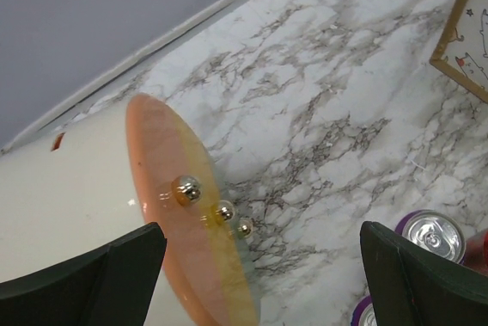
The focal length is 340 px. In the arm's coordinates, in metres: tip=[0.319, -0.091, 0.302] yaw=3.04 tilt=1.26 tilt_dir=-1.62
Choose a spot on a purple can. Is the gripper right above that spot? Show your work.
Purple can: at (430, 230)
Going straight down, the gripper lands at: (310, 288)
Gap right in the picture ~ 0.119 m
Gap up in the picture ~ 0.037 m
Picture right, in the arm's axes = (cos(yaw), sin(yaw)) = (cos(3.04), sin(3.04)) = (-0.995, 0.101)
Picture up, in the arm's axes = (-sin(yaw), cos(yaw)) = (-0.101, -0.995)
Move = gap right * picture right + gap up * picture up = 0.119 * (-0.995, 0.101) + 0.037 * (-0.101, -0.995) = (-0.122, -0.025) m
Target = tip + move = (0.319, -0.091) + (-0.122, -0.025) = (0.197, -0.116) m
Length of the move = sqrt((-0.122)**2 + (-0.025)**2) = 0.125 m
Lined up (within 0.02 m)? 0.125 >= 0.02, so no
